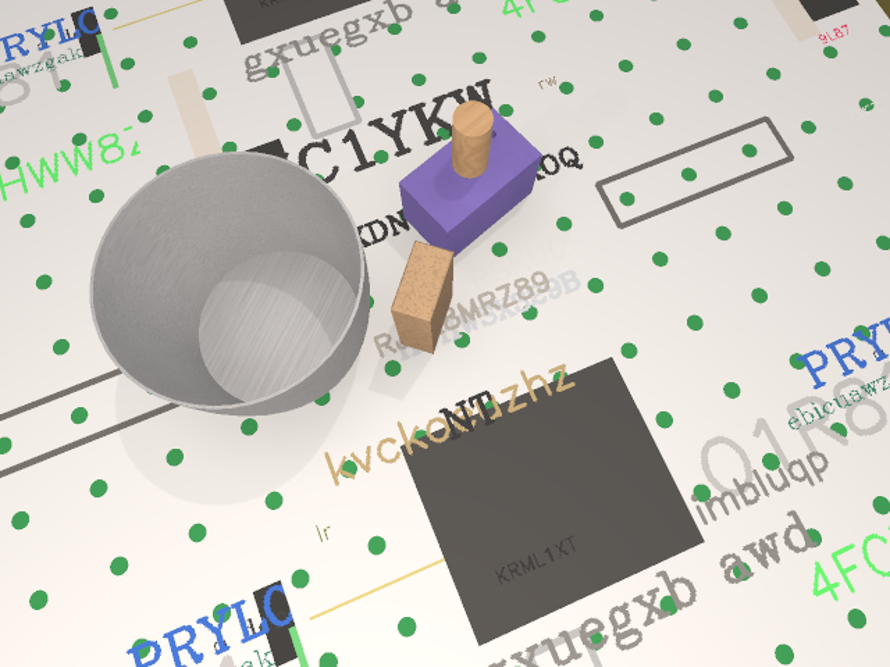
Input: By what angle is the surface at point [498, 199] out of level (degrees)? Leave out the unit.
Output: 89
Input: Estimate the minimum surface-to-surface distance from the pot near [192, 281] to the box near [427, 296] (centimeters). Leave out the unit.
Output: 1.1
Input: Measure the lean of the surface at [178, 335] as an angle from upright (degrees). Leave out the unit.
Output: 13
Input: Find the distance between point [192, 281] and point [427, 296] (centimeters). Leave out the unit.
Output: 14.0
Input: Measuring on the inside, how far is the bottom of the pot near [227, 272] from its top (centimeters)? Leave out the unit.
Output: 8.5
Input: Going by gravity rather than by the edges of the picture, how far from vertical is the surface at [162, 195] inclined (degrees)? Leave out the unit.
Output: 1
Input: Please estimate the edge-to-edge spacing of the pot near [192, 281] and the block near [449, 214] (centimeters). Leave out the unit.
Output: 4.1
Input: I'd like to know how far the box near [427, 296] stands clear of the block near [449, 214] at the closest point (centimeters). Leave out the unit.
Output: 1.9
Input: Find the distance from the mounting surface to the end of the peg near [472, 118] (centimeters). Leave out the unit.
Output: 3.9
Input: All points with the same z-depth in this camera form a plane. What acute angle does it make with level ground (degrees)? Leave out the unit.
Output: 15
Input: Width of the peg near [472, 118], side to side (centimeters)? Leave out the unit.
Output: 2.0
